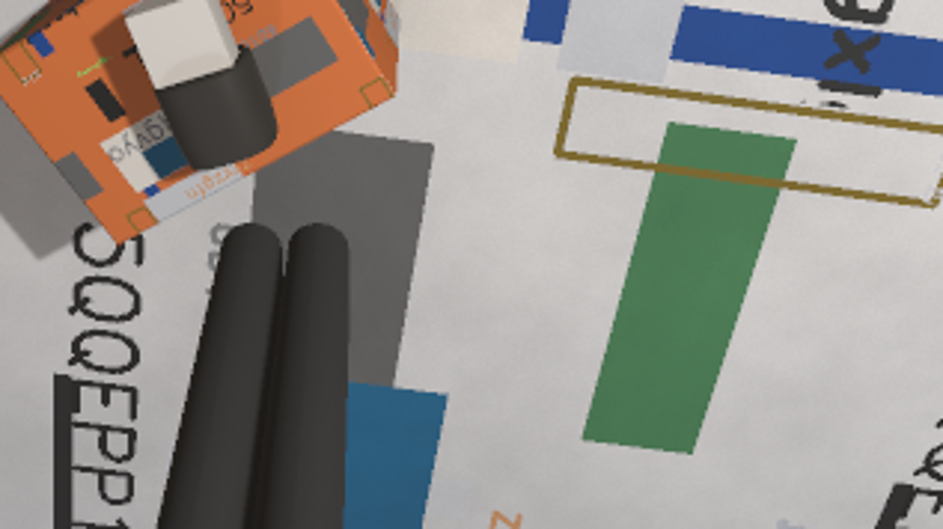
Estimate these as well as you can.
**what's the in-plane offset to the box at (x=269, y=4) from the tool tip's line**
Left: 0.4 in, then up: 0.0 in

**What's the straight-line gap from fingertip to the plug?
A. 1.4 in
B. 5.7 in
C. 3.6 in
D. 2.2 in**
C.

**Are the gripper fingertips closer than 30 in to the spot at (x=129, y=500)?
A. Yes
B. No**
A.

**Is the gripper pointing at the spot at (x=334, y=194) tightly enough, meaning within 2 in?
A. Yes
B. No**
B.

